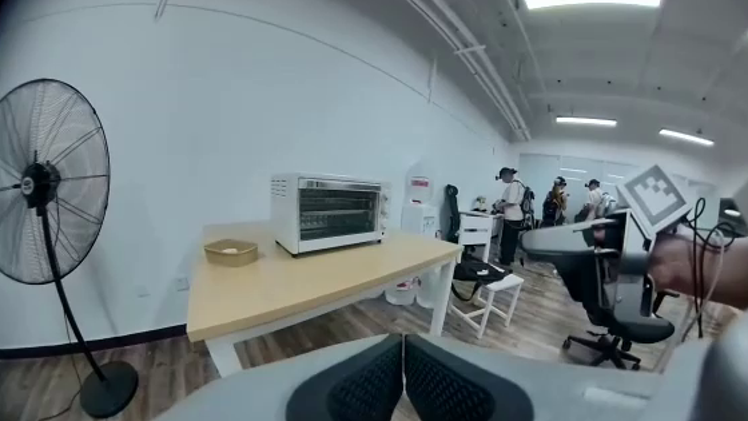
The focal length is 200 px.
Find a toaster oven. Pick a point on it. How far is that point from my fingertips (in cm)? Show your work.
Where the fingertips would meet: at (416, 330), depth ≈ 11.0 cm
Toaster oven: at (329, 213), depth ≈ 68.4 cm
Ahead = object depth − fingertip depth = 68.4 − 11.0 = 57.4 cm
Right of the fingertips ≈ -26.7 cm
Down from the fingertips ≈ -13.9 cm
Total distance = √(ahead² + right² + down²) = √(57.4² + (-26.7)² + (-13.9)²) = 64.8 cm
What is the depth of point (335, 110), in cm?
143.8
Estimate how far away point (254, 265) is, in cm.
51.8
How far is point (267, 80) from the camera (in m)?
1.003
